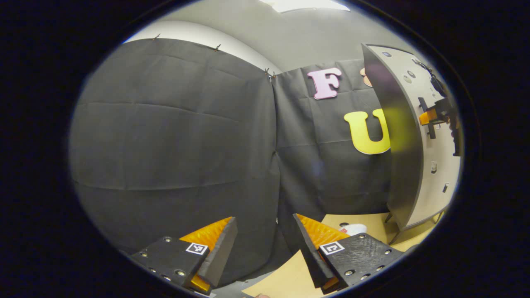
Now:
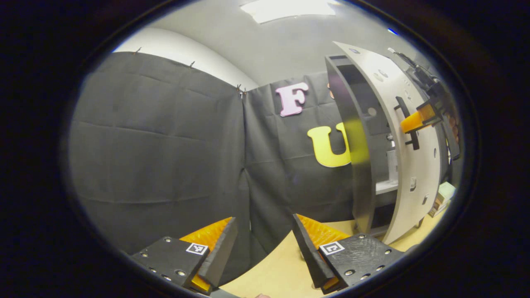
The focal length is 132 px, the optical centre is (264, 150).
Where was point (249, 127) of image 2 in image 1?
[281, 110]
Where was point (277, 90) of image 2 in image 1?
[309, 74]
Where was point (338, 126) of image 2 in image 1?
[375, 112]
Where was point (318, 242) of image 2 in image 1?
on the gripper
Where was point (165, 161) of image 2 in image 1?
[190, 140]
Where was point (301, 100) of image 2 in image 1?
[335, 84]
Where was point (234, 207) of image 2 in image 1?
[263, 194]
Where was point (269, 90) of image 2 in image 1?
[300, 74]
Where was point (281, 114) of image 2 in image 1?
[315, 97]
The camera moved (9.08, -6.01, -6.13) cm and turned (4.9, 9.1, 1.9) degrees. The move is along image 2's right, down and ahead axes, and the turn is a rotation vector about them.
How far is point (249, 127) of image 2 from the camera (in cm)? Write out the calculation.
In image 1: (281, 110)
Lens distortion: too large to triangulate
Depth ~ 112.5 cm
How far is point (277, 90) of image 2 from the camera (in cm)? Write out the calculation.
In image 1: (309, 74)
Lens distortion: too large to triangulate
Depth ~ 109.2 cm
